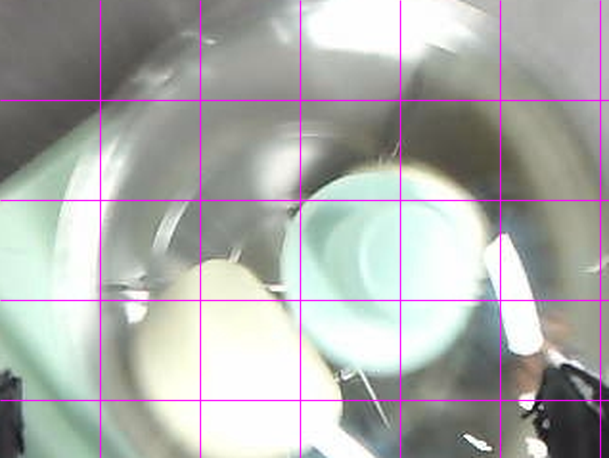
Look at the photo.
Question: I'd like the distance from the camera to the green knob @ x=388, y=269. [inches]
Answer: Around 7.4 in.

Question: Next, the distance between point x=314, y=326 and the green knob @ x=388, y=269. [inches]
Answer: Approximately 1.2 in.

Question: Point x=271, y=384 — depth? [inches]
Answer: Depth: 9.0 in.

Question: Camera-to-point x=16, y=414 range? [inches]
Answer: Its depth is about 4.8 in.

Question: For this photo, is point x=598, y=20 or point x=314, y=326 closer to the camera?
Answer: The closer one is point x=314, y=326.

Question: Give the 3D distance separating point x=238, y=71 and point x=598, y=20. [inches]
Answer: About 9.5 in, straight-line.

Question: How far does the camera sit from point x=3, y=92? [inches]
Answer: It's roughly 14.2 in from the lens.

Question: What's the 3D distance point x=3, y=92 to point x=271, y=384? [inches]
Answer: 7.9 in or so.

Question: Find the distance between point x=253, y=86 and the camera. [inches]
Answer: Close to 9.9 in.

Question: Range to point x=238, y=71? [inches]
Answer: It's about 9.5 in away.

